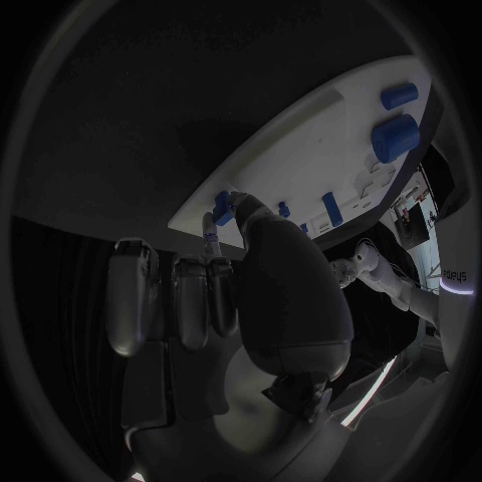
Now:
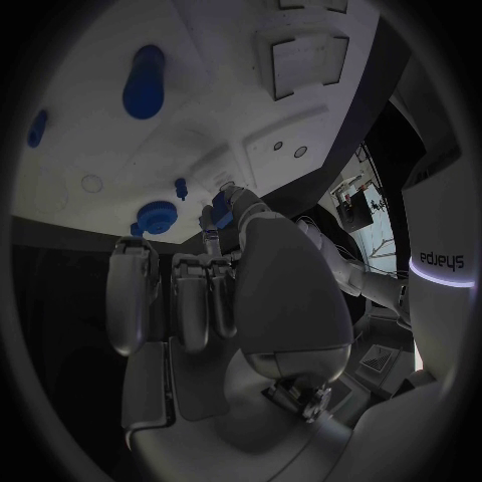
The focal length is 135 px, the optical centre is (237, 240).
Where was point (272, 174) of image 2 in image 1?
[348, 216]
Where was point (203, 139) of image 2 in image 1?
[324, 208]
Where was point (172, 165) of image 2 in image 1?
[305, 218]
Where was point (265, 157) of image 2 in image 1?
[347, 211]
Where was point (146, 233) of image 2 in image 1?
hidden
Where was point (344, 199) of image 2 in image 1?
[402, 213]
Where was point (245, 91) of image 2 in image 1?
[347, 191]
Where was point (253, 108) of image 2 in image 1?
[348, 195]
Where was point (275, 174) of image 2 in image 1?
[350, 215]
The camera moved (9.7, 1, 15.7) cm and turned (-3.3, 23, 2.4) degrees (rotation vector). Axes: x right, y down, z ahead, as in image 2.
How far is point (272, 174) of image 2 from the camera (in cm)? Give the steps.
In image 1: (348, 216)
Lens distortion: too large to triangulate
Depth by eye: about 21.4 cm
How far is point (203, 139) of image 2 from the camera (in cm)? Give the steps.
In image 1: (324, 208)
Lens distortion: too large to triangulate
Depth by eye: about 11.6 cm
